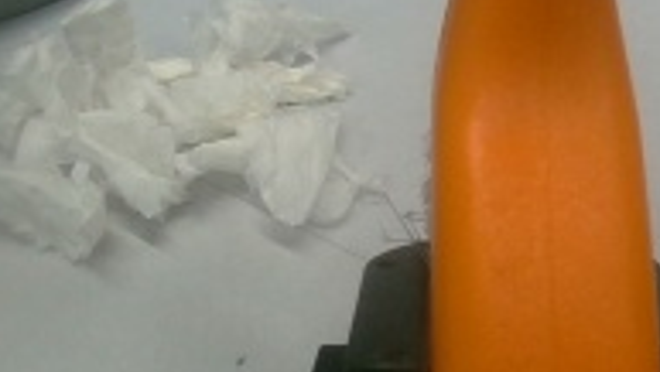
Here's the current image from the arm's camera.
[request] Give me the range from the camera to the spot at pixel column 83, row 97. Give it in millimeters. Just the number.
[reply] 292
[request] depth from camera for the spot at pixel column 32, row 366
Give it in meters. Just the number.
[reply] 0.244
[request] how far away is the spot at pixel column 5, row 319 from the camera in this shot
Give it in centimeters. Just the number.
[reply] 26.3
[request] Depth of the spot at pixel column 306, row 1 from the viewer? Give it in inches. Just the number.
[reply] 13.9
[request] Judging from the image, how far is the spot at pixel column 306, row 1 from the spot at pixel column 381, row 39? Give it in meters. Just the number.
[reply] 0.055
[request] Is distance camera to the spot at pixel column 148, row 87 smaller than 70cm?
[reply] yes
